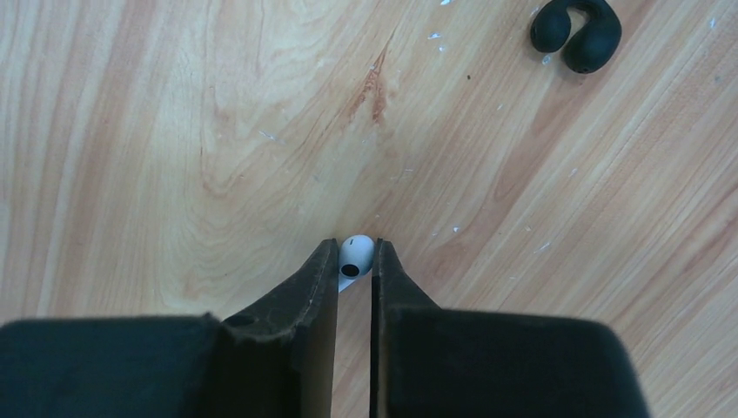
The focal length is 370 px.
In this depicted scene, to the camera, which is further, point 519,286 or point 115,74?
point 519,286

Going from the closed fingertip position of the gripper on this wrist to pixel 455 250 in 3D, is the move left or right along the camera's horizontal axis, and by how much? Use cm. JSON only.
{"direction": "right", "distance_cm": 4.4}

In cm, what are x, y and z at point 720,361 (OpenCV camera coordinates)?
(18.4, 8.0, 19.2)

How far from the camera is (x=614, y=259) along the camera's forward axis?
16.2cm

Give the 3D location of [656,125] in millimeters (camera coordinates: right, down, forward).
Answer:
(110, -30, 139)

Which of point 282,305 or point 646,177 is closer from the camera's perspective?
point 282,305

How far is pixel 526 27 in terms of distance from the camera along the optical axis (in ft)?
0.402

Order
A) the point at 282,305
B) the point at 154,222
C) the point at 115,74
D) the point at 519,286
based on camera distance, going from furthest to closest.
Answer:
the point at 519,286
the point at 154,222
the point at 115,74
the point at 282,305

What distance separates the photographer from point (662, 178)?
14.8cm

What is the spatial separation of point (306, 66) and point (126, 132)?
0.067m

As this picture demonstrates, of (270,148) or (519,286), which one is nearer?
(270,148)

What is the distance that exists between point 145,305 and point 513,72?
6.77 inches

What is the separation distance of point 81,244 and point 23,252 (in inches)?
0.89

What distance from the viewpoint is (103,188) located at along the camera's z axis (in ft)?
0.447

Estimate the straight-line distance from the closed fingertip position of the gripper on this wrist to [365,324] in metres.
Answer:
0.041

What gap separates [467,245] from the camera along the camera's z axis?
15.5cm

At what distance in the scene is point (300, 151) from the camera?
0.444ft

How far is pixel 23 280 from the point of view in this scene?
0.491 ft

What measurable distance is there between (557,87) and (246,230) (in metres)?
0.126

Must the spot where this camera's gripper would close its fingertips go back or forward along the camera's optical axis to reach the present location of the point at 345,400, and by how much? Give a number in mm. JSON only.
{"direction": "forward", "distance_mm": 38}

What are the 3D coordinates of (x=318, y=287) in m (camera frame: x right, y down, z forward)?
(-0.012, 0.021, 0.095)

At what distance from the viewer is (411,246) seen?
154 millimetres

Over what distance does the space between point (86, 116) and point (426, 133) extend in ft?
0.386

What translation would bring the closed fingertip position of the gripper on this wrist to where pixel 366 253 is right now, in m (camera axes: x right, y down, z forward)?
(0.007, 0.000, -0.004)

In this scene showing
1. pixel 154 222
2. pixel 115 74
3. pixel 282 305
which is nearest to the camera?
pixel 282 305

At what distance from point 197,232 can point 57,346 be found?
0.120 meters

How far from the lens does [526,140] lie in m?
0.138
